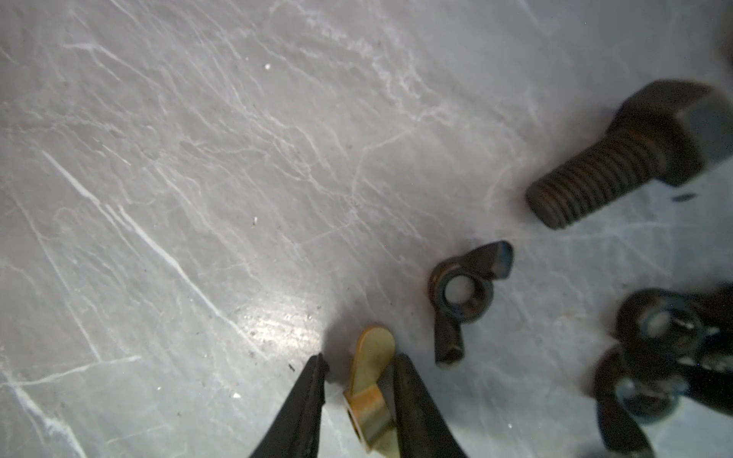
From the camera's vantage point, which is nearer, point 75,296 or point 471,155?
point 471,155

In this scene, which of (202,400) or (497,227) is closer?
(497,227)

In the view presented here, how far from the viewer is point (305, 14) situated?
0.089 m

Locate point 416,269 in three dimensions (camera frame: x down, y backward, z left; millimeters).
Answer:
(16, -93, -21)

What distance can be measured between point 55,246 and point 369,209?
13.7 centimetres

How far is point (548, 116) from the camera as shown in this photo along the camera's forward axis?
0.083 m

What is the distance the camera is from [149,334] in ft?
0.360

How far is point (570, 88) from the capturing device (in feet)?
0.267

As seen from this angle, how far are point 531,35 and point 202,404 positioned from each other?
0.179 meters

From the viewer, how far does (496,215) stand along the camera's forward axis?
0.088 m

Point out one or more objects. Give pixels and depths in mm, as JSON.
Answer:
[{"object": "brass wing nut", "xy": [370, 390], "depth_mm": 92}]

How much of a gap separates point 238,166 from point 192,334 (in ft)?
0.224

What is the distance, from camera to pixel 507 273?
71 mm

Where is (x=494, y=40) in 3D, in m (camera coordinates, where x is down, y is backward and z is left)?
(-0.055, -0.083, -0.044)

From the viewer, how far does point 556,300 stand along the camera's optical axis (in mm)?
88

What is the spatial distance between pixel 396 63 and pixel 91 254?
0.144 metres

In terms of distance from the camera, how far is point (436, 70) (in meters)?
0.086
